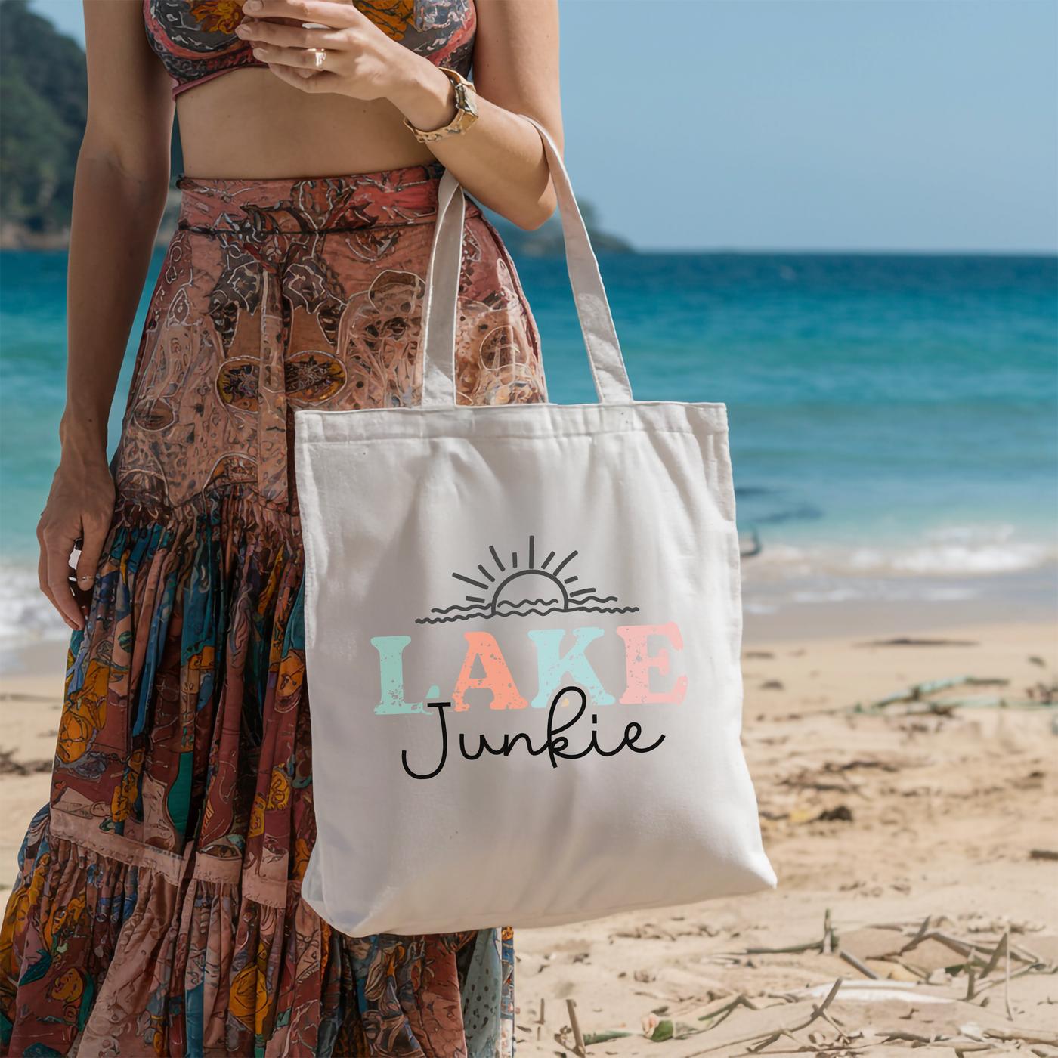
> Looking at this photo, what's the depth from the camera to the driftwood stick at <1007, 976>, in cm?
183.8 cm.
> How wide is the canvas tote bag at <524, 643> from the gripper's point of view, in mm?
336 mm
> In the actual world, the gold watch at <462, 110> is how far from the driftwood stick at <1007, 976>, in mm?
Just about 1161 mm.
